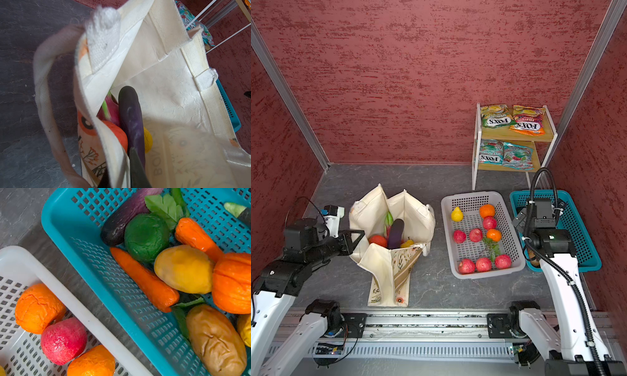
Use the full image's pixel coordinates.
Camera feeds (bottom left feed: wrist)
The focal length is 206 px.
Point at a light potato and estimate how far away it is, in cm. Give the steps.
Position in the image: (216, 343)
Edge pixels: (197, 355), (234, 330)
Size in pixels = √((234 - 197)² + (355 - 330)²) = 45 px
Real size ≈ 5.2 cm
Distance from the camera = focal length × real size / size in pixels = 206 × 5.2 / 45 = 23.8 cm
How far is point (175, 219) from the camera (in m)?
0.307
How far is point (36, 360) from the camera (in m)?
0.331
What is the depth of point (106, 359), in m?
0.262
